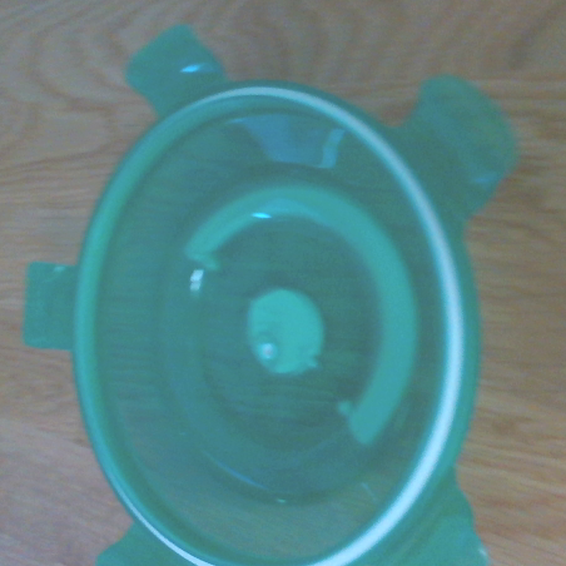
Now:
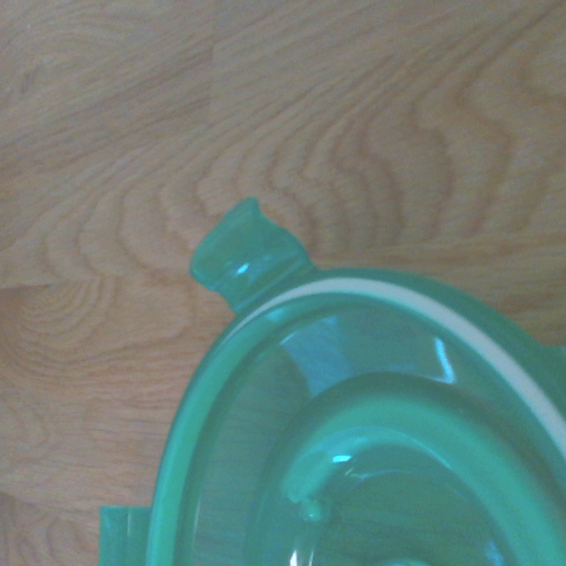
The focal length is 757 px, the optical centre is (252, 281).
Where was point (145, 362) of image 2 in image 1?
[60, 171]
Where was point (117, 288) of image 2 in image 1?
[32, 113]
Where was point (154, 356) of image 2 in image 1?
[69, 166]
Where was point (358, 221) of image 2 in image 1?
[251, 68]
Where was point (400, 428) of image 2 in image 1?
[272, 199]
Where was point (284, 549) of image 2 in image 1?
[181, 287]
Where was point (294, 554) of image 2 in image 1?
[188, 290]
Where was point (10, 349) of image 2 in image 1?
out of view
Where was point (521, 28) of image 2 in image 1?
out of view
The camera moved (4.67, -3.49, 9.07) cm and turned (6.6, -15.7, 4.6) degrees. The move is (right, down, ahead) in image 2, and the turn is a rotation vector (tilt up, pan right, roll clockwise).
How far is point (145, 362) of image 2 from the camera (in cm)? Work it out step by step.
Same point in image 1: (60, 171)
Lens distortion: small
Without the rotation = (60, 171) rotated by (-6.6, 15.7, -4.6) degrees = (268, 268)
Parallax in x = 268 - 145 = 123 px
Pixels from centre = 268 - 252 = 16 px
Depth = (focal length * move right - pixels from centre * move ahead) / parallax = (757 * 4.67 - 16 * 9.07) / 123 = (3535.19 - 145.12) / 123 = 3390.07 / 123 = 27.6 cm
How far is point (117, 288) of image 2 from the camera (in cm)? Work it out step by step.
Same point in image 1: (32, 113)
Lens distortion: small
Without the rotation = (32, 113) rotated by (-6.6, 15.7, -4.6) degrees = (239, 217)
Parallax in x = 239 - 117 = 122 px
Pixels from centre = 239 - 252 = -13 px
Depth = (focal length * move right - pixels from centre * move ahead) / parallax = (757 * 4.67 - (-13) * 9.07) / 122 = (3535.19 - (-117.91)) / 122 = 3653.1 / 122 = 29.9 cm
